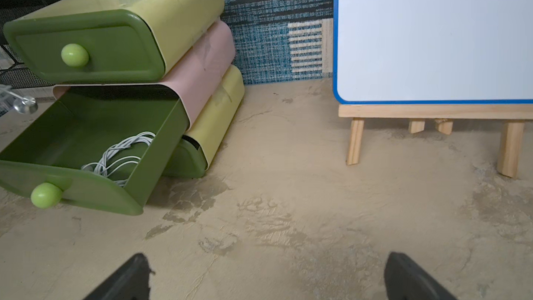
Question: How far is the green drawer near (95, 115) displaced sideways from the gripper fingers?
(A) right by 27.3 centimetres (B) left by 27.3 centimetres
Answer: B

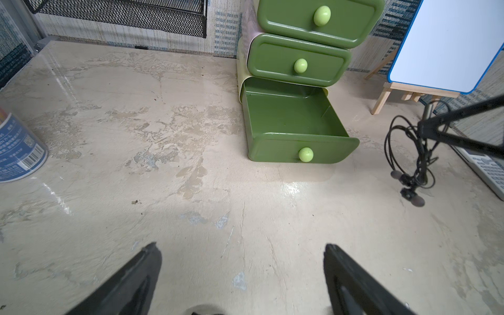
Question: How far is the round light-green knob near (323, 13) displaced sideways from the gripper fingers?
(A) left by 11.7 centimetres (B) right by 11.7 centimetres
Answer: B

